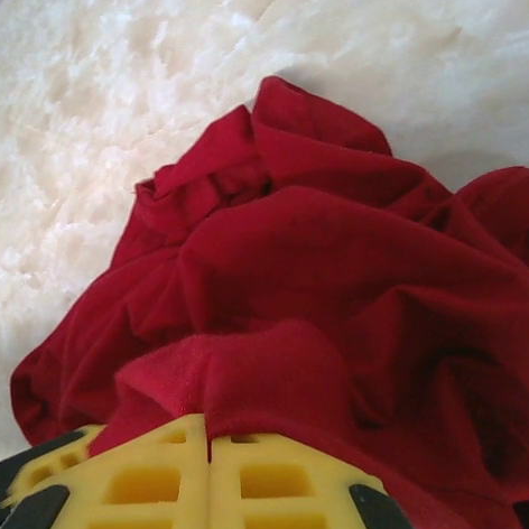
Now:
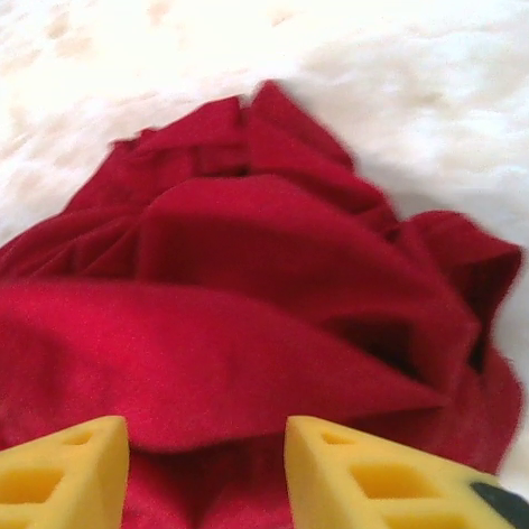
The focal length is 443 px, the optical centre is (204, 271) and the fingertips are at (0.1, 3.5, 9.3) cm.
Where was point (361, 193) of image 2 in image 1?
[397, 173]
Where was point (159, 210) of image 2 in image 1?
[191, 251]
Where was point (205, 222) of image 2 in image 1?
[240, 253]
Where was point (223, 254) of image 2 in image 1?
[267, 280]
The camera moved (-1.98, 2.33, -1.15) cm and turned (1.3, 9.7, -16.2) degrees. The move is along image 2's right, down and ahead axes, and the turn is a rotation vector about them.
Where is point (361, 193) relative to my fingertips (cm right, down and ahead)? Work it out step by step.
Match in image 1: (397, 173)
Lens distortion: small
Without the rotation = (397, 173) rotated by (-1.3, -9.7, 16.2) degrees = (330, 233)
Disparity in y = 233 - 193 = 40 px
Pixels from centre = 233 - 271 = -38 px
Depth = (focal length · move down - pixels from centre · move ahead) / disparity = (443 · 2.33 - (-38) · (-1.15)) / 40 = (1032.19 - 43.7) / 40 = 988.49 / 40 = 24.7 cm
Right of the camera = (x - centre x) · depth / focal length = (361 - 204) · 24.7 / 443 = 8.8 cm
Down from the camera = (y - centre y) · depth / focal length = (193 - 271) · 24.7 / 443 = -4.3 cm
From the fingertips = (right, down, depth) - fingertips = (8.8, -4.3, 24.7) - (0.1, 3.5, 9.3) = (8.7, -7.8, 15.4) cm
Between the fingers? no
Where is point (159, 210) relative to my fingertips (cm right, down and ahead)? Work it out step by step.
Match in image 1: (191, 251)
Lens distortion: small
Without the rotation = (191, 251) rotated by (-1.3, -9.7, 16.2) degrees = (121, 247)
Disparity in x = 121 - 159 = -38 px
Pixels from centre = 121 - 204 = -83 px
Depth = (focal length · move right - pixels from centre · move ahead) / disparity = (443 · (-1.98) - (-83) · (-1.15)) / (-38) = (-877.14 - 95.45) / (-38) = -972.59 / (-38) = 25.6 cm
Right of the camera = (x - centre x) · depth / focal length = (159 - 204) · 25.6 / 443 = -2.6 cm
Down from the camera = (y - centre y) · depth / focal length = (210 - 271) · 25.6 / 443 = -3.5 cm
From the fingertips = (right, down, depth) - fingertips = (-2.6, -3.5, 25.6) - (0.1, 3.5, 9.3) = (-2.7, -7.0, 16.3) cm
Between the fingers? no
